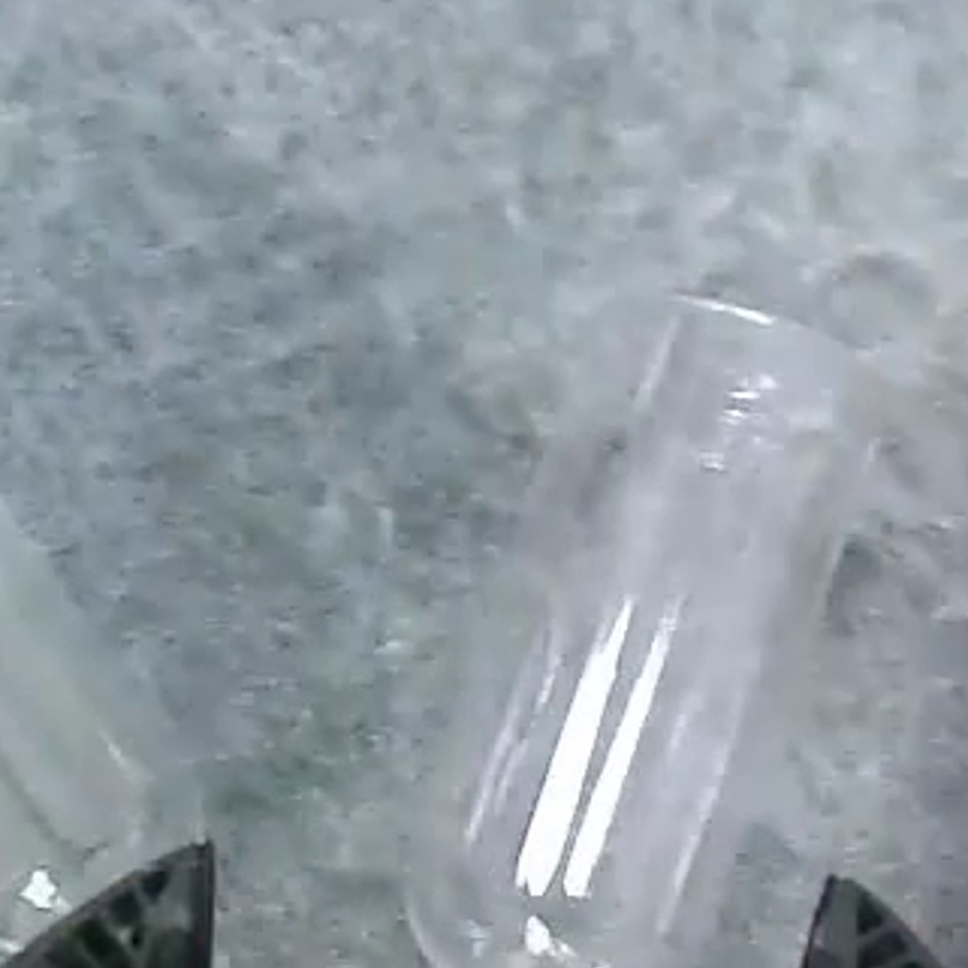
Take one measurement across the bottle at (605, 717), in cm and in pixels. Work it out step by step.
True span ≈ 4.9 cm
Edge pixels: (466, 671), (755, 767)
Span in pixels = sqrt((755 - 466)^2 + (767 - 671)^2) = 305 px
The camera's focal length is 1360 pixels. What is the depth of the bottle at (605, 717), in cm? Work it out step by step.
Distance = focal length * true span / span in pixels = 1360 * 4.9 / 305 = 21.8 cm
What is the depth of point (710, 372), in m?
0.220
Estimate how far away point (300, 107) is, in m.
0.219
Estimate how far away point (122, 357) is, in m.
0.213
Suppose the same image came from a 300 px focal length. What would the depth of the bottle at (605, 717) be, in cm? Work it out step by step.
Distance = focal length * true span / span in pixels = 300 * 4.9 / 305 = 4.8 cm
